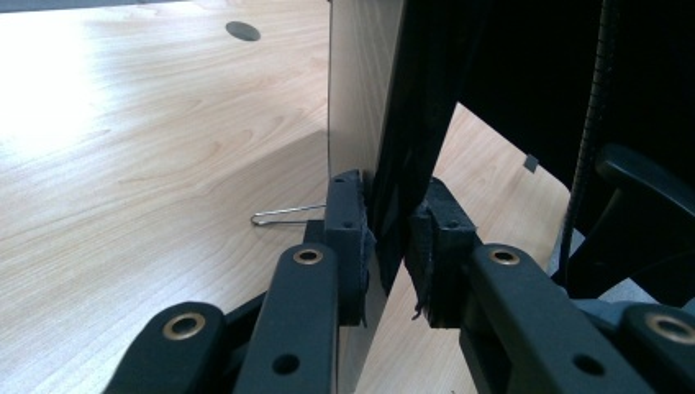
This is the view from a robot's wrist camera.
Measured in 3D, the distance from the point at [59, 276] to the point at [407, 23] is 28.0 centimetres.
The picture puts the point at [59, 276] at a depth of 23.6 centimetres.
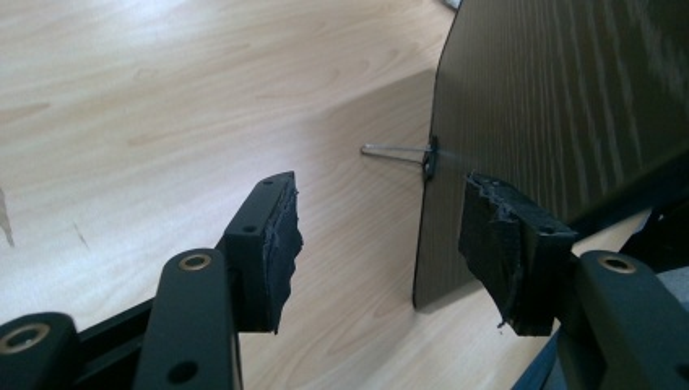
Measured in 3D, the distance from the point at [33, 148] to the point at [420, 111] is 35.1 centimetres.
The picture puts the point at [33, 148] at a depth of 25.6 centimetres.
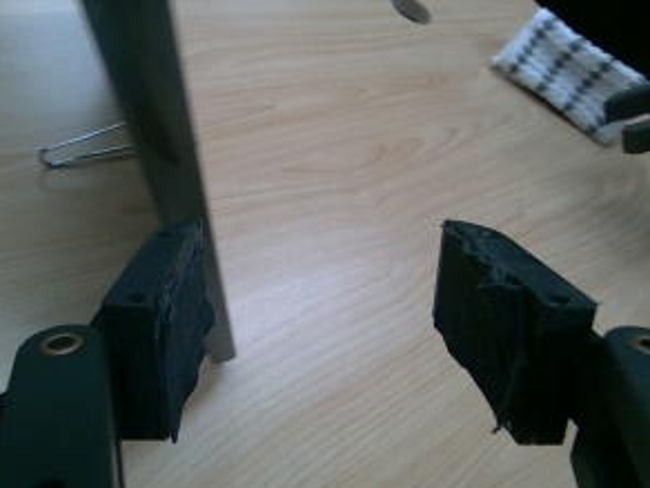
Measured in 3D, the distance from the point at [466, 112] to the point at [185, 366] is 44.2 centimetres.
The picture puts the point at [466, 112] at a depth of 47.2 centimetres.
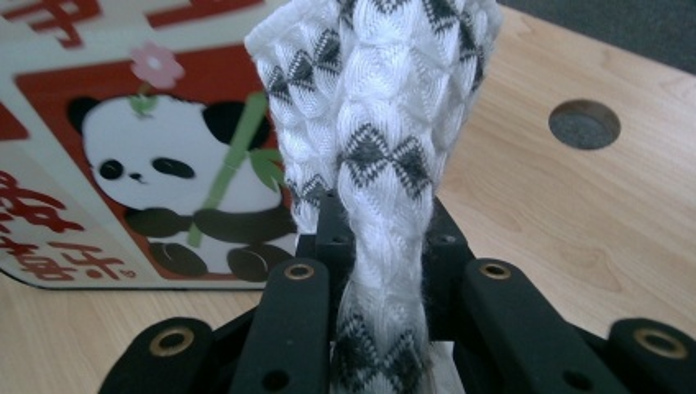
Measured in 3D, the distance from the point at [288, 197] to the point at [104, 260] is 16.8 centimetres.
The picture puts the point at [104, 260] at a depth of 26.0 centimetres.
